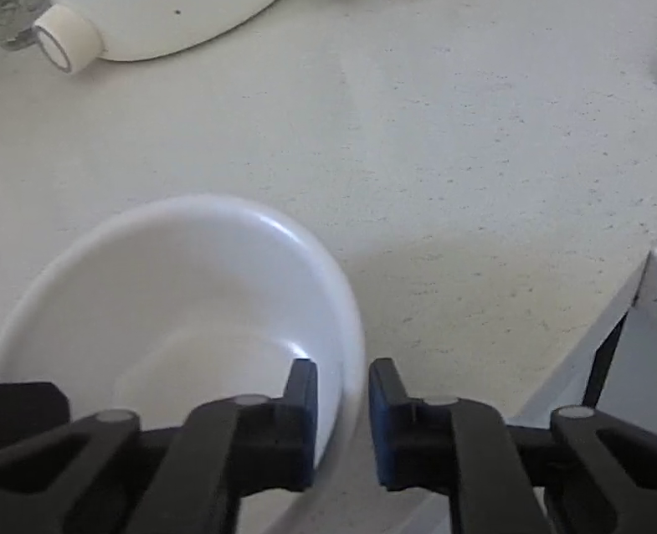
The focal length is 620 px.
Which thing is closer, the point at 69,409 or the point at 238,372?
the point at 69,409

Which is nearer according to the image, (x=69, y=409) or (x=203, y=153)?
(x=69, y=409)

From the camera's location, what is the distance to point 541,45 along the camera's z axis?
246mm

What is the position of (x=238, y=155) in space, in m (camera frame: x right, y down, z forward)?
(-0.038, -0.047, 0.257)

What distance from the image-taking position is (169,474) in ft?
0.24

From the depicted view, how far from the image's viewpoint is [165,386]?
18.4 centimetres

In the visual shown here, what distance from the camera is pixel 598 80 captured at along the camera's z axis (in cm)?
22.7

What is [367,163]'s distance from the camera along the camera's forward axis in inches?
9.22

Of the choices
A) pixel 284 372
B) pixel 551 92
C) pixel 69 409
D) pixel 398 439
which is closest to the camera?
pixel 398 439

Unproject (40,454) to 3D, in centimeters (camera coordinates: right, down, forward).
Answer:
(-4.1, 2.7, 7.8)

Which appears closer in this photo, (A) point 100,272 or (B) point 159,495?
(B) point 159,495

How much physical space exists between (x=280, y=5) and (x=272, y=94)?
75 mm

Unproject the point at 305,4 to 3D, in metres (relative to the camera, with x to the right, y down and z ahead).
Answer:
(-0.012, -0.139, 0.307)

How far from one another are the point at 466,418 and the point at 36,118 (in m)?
0.32

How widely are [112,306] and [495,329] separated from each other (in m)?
0.12

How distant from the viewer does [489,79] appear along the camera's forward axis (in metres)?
0.24

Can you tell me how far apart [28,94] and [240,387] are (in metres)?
0.27

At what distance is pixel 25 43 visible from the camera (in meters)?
0.38

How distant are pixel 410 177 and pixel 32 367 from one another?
14.6cm

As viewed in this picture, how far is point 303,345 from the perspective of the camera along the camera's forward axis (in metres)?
0.18

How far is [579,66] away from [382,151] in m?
0.09

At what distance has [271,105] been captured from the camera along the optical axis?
0.881 ft

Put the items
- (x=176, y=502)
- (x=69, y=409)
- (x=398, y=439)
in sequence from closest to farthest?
1. (x=176, y=502)
2. (x=398, y=439)
3. (x=69, y=409)
